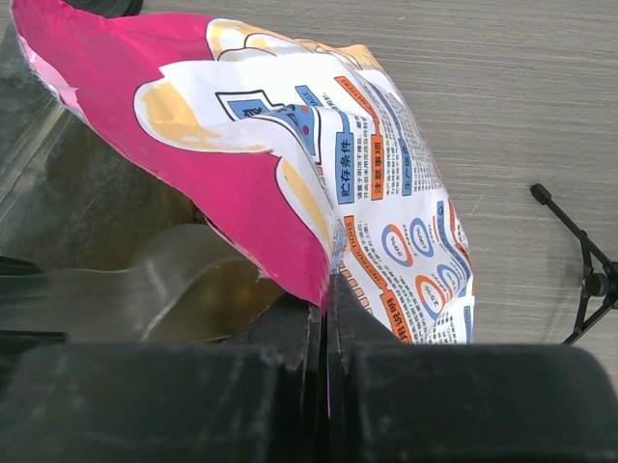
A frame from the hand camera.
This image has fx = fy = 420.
(1) Which one is farther, camera-wise: the spot at (23, 393) or the spot at (270, 162)? Reply in plain English.
Solution: That's the spot at (270, 162).
(2) Which one is farther, camera-wise: the spot at (385, 182) or the spot at (70, 361)? Reply in plain English.
Solution: That's the spot at (385, 182).
(3) Which one is farther, camera-wise: the spot at (425, 295) or the spot at (422, 99)? Reply in plain English.
Solution: That's the spot at (422, 99).
